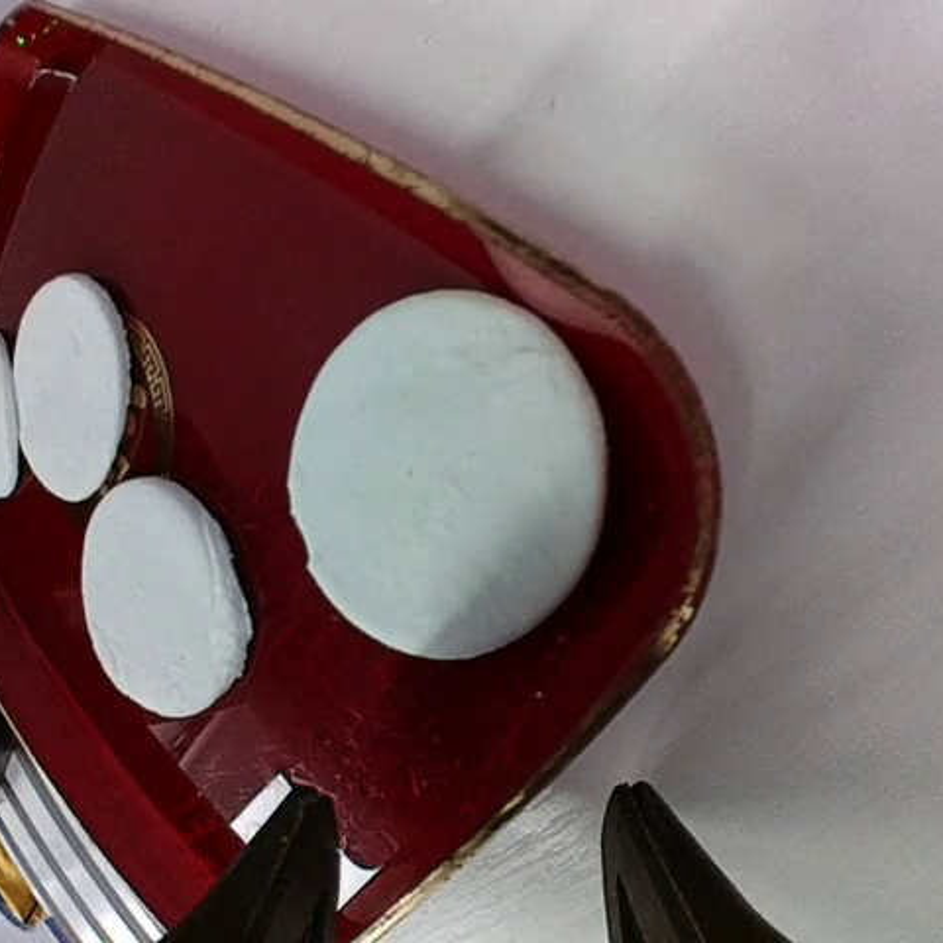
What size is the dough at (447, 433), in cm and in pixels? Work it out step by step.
Physical size ≈ 5.6 cm
Endpoints: (447, 291), (447, 659)
Apparent size = 659 - 291 = 368 px
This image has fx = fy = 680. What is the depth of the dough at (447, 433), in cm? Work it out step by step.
Distance from the camera = focal length × physical size / apparent size = 680 × 5.6 / 368 = 10.3 cm
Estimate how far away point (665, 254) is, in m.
0.09
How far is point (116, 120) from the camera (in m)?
0.14
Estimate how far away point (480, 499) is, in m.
0.10
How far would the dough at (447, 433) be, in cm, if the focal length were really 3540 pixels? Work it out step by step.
Distance from the camera = focal length × physical size / apparent size = 3540 × 5.6 / 368 = 53.9 cm
